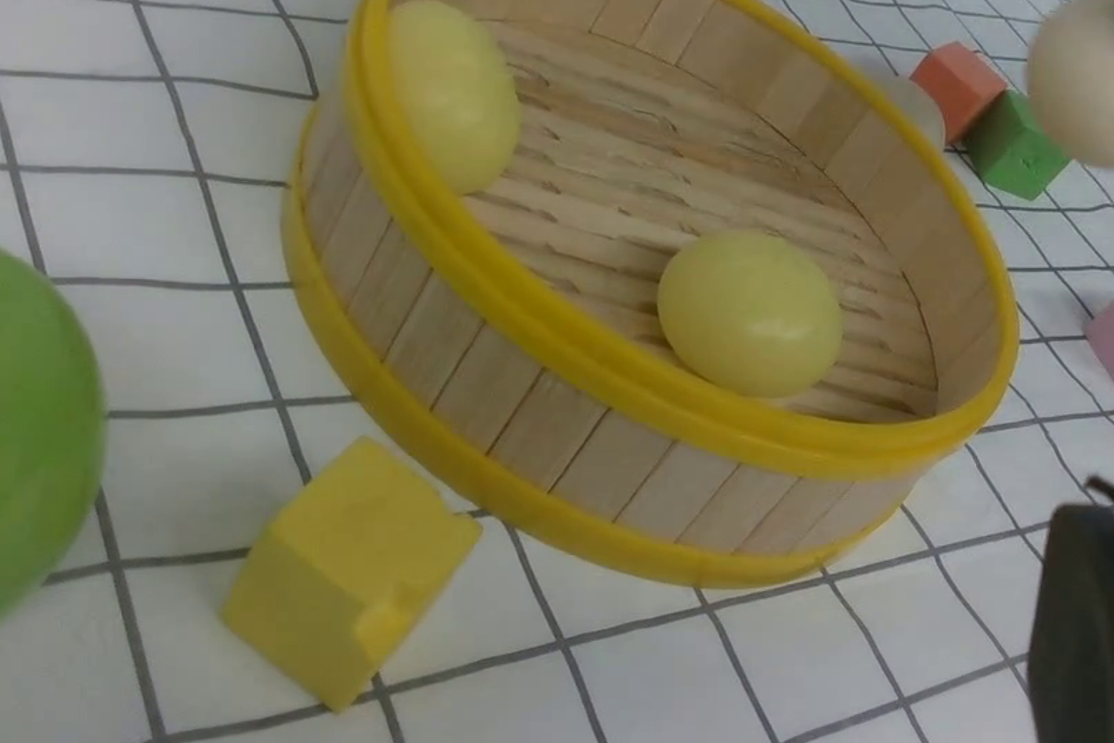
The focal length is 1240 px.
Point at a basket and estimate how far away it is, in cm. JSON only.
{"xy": [710, 127], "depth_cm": 45.3}
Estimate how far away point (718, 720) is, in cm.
31.1
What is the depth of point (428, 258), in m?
0.293
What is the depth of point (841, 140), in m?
0.463
